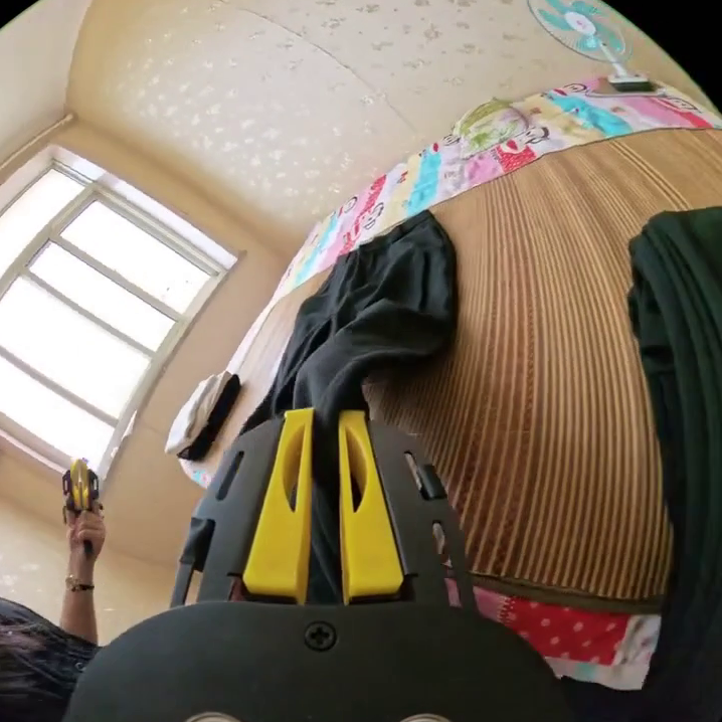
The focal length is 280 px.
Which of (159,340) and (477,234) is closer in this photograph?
(477,234)

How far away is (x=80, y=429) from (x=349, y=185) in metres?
2.104

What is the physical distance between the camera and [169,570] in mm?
1105

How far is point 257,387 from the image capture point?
0.778 m

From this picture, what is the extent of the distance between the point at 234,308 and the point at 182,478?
1.162 metres

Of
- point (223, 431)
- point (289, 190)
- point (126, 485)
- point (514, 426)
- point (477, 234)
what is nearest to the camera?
point (514, 426)

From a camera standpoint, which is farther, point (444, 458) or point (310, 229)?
point (310, 229)

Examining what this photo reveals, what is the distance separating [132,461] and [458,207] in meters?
1.855

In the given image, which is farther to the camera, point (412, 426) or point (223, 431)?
point (223, 431)

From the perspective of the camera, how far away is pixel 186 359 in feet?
5.006

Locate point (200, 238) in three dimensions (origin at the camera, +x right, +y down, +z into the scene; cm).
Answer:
(-107.7, -91.4, 172.0)

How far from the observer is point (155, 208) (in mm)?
1546

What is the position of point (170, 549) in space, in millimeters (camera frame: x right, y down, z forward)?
(-1155, 1107, 1182)

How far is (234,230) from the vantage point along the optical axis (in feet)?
6.056

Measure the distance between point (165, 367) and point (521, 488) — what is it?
1.789 meters

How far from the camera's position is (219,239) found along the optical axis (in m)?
1.760

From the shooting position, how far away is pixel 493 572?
0.181m

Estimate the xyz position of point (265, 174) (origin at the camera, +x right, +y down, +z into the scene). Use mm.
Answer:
(-516, -1150, 1477)

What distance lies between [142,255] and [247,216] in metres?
0.806

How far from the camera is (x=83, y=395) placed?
46.08 inches

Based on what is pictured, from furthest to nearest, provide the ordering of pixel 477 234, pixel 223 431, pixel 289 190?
pixel 289 190, pixel 223 431, pixel 477 234

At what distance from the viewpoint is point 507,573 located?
0.173m

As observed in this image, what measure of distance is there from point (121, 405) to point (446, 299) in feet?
6.129
